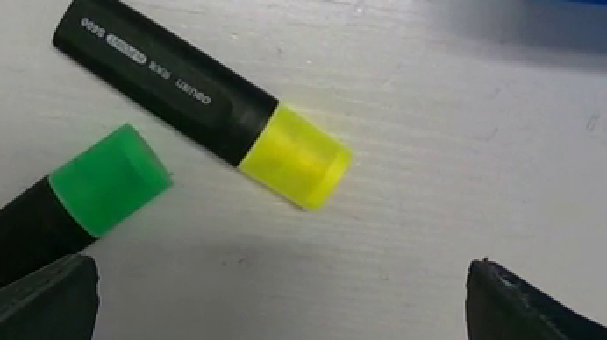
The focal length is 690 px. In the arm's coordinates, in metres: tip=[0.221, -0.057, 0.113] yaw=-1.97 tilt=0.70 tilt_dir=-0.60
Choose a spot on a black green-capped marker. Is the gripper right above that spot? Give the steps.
Black green-capped marker: pixel (95, 190)
Going straight down, the gripper lands at: (241, 186)
Offset right in the image ≈ -0.049 m
Offset up in the image ≈ 0.003 m
Image right, in the arm's axes = (cos(yaw), sin(yaw)) = (cos(-1.97), sin(-1.97)) = (-0.389, -0.921)
Image up, in the arm's axes = (-sin(yaw), cos(yaw)) = (0.921, -0.389)
Move = offset right × image right + offset up × image up = -0.049 × (-0.389, -0.921) + 0.003 × (0.921, -0.389) = (0.022, 0.044) m
Goal = tip + move = (0.221, -0.057) + (0.022, 0.044) = (0.243, -0.013) m
Length of the move = √(0.022² + 0.044²) = 0.049 m
Lined up (within 0.02 m)? 0.049 ≥ 0.02, so no
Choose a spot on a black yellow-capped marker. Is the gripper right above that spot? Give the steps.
Black yellow-capped marker: pixel (169, 76)
Going straight down, the gripper lands at: (241, 186)
Offset right in the image ≈ -0.024 m
Offset up in the image ≈ 0.040 m
Image right, in the arm's axes = (cos(yaw), sin(yaw)) = (cos(-1.97), sin(-1.97)) = (-0.389, -0.921)
Image up, in the arm's axes = (-sin(yaw), cos(yaw)) = (0.921, -0.389)
Move = offset right × image right + offset up × image up = -0.024 × (-0.389, -0.921) + 0.040 × (0.921, -0.389) = (0.046, 0.007) m
Goal = tip + move = (0.221, -0.057) + (0.046, 0.007) = (0.267, -0.050) m
Length of the move = √(0.046² + 0.007²) = 0.047 m
Lined up (within 0.02 m)? 0.047 ≥ 0.02, so no
